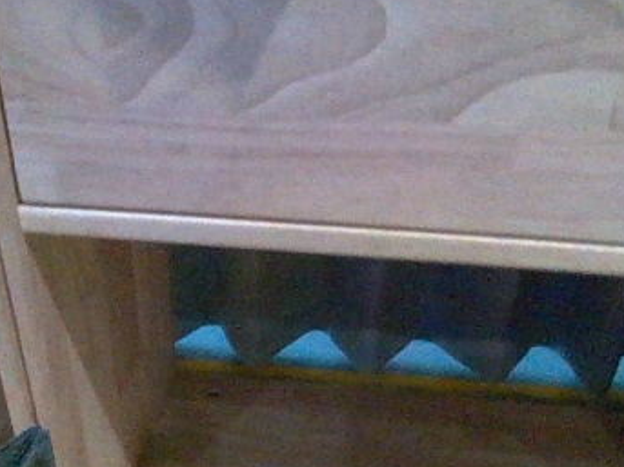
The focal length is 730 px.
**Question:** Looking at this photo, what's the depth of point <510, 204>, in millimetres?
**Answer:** 398 mm.

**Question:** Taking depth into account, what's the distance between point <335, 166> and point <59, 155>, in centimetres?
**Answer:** Roughly 16 cm in a straight line.

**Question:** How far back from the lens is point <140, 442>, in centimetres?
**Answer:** 71 cm.

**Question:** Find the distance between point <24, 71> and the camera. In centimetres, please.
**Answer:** It's about 39 cm away.

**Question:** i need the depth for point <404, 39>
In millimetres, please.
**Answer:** 361 mm.

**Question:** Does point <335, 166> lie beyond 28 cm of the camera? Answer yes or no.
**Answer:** Yes.

